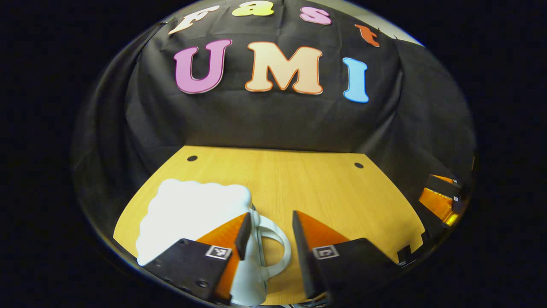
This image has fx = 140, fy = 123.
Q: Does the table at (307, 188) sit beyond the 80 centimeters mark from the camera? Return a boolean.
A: False
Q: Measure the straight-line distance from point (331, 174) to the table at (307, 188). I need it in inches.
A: 6.5 inches.
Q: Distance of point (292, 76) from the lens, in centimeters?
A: 49.8 centimeters.
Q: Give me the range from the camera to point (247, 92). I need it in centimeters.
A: 53.4 centimeters.
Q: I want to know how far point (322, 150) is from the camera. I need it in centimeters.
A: 75.4 centimeters.
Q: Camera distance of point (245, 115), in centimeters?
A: 60.6 centimeters.
